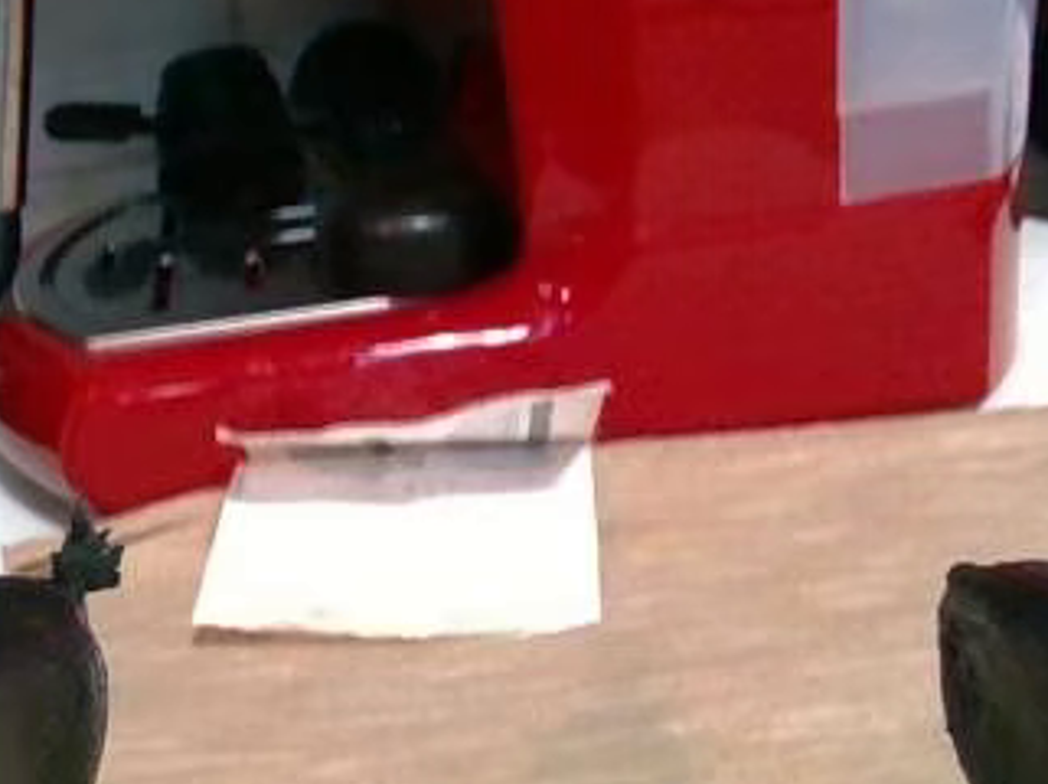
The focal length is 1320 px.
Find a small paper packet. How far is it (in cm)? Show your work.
Location: (406, 553)
Edges: (216, 521), (595, 508)
Size in pixels = sqrt((595 - 216)^2 + (521 - 508)^2) = 379 px
Physical size ≈ 7.9 cm
Depth = focal length * physical size / size in pixels = 1320 * 7.9 / 379 = 27.5 cm
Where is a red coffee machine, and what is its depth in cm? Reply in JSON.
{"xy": [664, 44], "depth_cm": 26.9}
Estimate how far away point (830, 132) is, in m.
0.28
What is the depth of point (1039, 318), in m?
0.36
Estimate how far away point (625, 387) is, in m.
0.30
